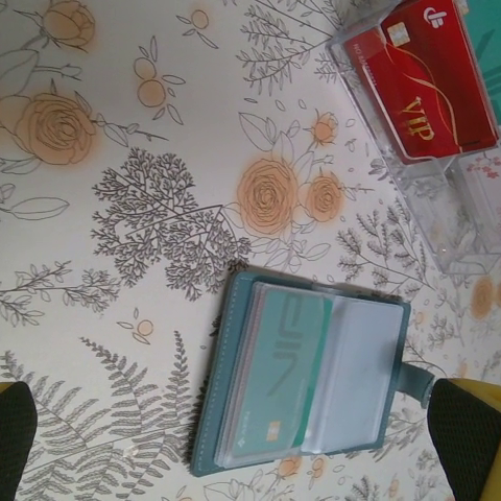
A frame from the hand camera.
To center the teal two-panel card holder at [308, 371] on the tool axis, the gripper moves 4.6 centimeters to the right and 9.0 centimeters down.
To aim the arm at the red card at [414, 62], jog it 9.9 centimeters to the right and 6.9 centimeters up.
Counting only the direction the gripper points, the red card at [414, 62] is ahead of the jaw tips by 16.7 centimeters.
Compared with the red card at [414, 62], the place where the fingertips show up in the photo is lower.
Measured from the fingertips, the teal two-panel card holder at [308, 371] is 14.9 centimeters away.
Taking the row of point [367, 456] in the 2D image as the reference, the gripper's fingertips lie above it.
